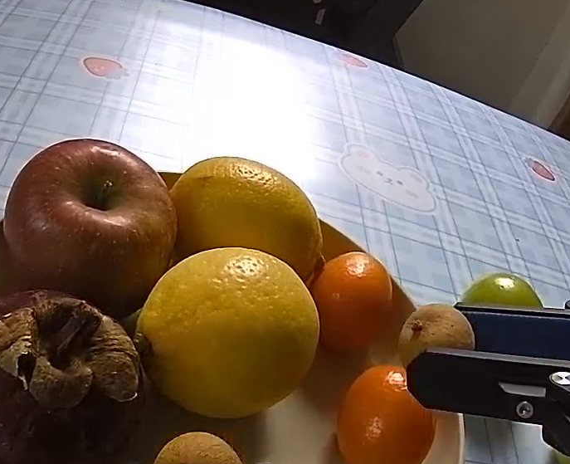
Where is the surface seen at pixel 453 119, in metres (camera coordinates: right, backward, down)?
(0.138, -0.491, -0.093)

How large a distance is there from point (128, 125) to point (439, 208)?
191 mm

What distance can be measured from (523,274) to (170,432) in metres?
0.255

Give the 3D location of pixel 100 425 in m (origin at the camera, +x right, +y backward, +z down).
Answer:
(-0.047, -0.150, 0.050)

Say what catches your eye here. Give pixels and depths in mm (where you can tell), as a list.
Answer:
- dark mangosteen (41, 387): 138 mm
- green fruit (502, 293)
- red apple (91, 225): 185 mm

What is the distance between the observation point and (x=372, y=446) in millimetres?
199

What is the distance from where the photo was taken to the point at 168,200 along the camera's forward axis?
0.210 metres

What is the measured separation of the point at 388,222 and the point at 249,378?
0.615ft

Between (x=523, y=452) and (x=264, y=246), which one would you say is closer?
(x=264, y=246)

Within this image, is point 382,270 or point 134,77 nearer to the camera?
point 382,270

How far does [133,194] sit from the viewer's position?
20.1 cm

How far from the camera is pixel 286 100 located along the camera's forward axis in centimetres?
41.1

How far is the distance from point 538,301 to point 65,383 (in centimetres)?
21.5

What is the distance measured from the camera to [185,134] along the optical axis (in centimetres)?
34.2

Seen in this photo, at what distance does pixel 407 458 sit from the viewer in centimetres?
20.1

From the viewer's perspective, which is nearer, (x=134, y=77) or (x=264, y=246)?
(x=264, y=246)

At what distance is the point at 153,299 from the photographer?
18.3 centimetres

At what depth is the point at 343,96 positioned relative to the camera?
44.6cm
